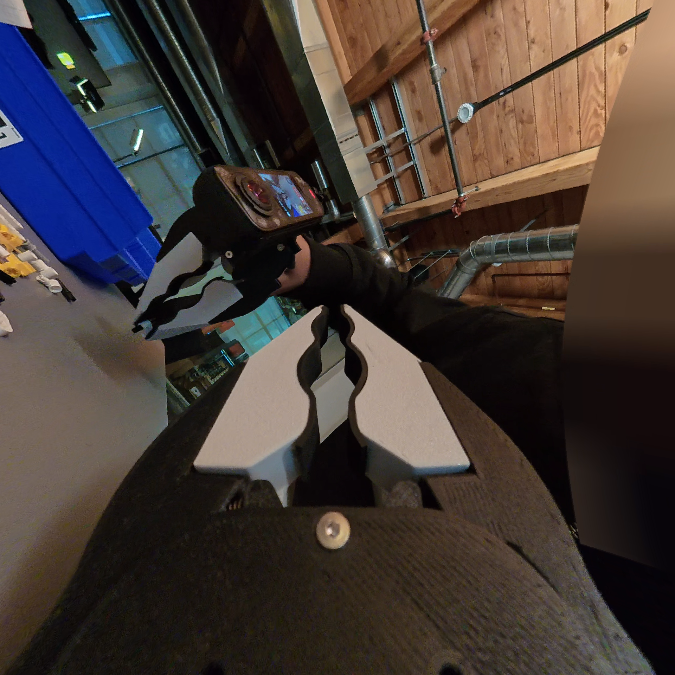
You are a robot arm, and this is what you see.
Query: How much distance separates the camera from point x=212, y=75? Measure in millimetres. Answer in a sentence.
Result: Point x=212, y=75 has a depth from the camera of 3779 millimetres.
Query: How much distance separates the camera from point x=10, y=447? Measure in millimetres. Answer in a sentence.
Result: Point x=10, y=447 has a depth from the camera of 97 millimetres.
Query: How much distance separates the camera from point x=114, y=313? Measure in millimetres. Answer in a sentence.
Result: Point x=114, y=313 has a depth from the camera of 358 millimetres.
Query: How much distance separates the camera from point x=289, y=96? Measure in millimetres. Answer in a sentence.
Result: Point x=289, y=96 has a depth from the camera of 3448 millimetres.
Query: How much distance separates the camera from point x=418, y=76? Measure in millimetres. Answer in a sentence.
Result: Point x=418, y=76 has a depth from the camera of 2483 millimetres.
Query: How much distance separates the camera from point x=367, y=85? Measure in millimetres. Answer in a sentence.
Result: Point x=367, y=85 has a depth from the camera of 2549 millimetres.
